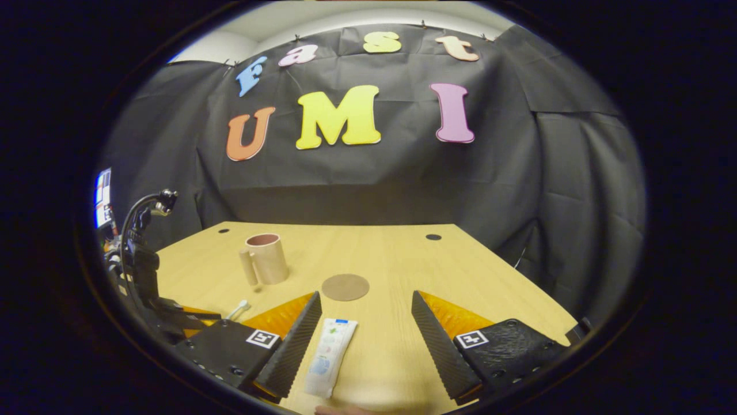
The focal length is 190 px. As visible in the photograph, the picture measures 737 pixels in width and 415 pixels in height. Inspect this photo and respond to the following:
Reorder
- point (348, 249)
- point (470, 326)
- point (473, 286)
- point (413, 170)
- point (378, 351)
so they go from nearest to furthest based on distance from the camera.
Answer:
point (470, 326) → point (378, 351) → point (473, 286) → point (348, 249) → point (413, 170)

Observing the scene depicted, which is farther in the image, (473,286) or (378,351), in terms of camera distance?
(473,286)

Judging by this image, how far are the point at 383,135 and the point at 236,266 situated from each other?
2.154ft

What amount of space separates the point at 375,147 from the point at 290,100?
0.497 metres

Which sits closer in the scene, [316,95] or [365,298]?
[365,298]

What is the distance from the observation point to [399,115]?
601 mm

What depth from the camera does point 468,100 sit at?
51.8 cm

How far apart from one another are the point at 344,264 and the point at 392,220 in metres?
0.328

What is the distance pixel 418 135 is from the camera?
1.935 ft

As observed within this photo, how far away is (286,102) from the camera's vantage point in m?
0.635

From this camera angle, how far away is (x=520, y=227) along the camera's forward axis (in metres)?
0.574

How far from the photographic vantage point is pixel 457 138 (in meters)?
0.559

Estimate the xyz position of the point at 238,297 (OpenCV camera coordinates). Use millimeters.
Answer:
(-245, 179, 242)

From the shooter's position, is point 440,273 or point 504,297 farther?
point 440,273

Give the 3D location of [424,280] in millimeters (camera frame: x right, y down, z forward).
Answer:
(102, 147, 324)

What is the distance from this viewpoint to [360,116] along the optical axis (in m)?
0.620

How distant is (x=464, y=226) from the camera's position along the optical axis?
640 millimetres

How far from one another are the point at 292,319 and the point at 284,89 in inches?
39.59

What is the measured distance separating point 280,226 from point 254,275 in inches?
16.04

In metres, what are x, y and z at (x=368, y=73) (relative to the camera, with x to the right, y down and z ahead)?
(-0.008, -0.710, 0.605)

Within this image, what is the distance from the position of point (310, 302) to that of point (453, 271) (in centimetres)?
32.0

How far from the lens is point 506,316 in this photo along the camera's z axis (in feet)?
0.605

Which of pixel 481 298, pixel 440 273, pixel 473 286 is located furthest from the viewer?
pixel 440 273
